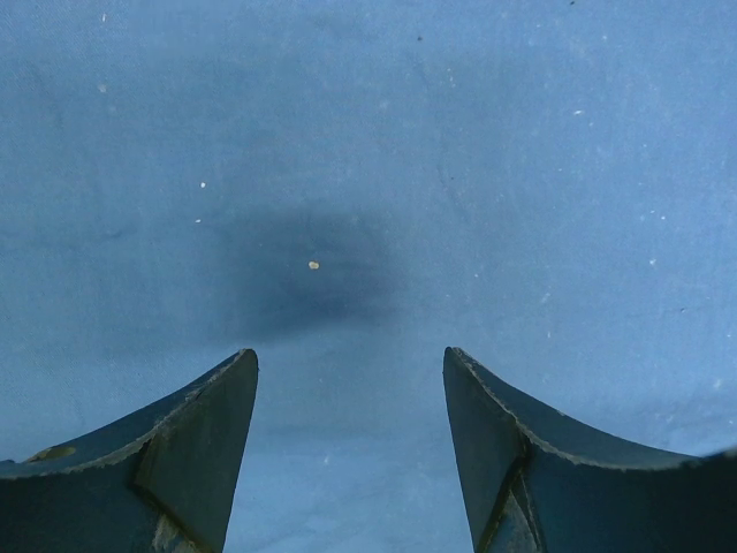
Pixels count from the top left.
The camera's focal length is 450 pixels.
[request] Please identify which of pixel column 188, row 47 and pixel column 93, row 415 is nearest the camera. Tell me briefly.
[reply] Pixel column 188, row 47.
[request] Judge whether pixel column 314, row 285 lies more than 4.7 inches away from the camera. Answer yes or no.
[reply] yes
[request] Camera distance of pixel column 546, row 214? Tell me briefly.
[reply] 7.3 inches, roughly.
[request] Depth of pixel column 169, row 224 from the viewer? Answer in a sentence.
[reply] I'd estimate 6.3 inches.
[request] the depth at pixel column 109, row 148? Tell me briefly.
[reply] Looks like 5.9 inches.
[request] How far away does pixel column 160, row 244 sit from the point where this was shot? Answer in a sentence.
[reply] The camera is 6.4 inches from pixel column 160, row 244.
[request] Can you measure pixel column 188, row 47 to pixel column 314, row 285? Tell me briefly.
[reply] roughly 3.6 inches
